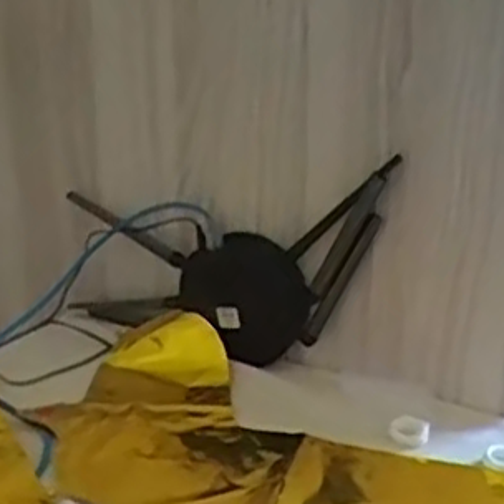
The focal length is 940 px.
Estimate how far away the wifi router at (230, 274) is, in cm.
82.1
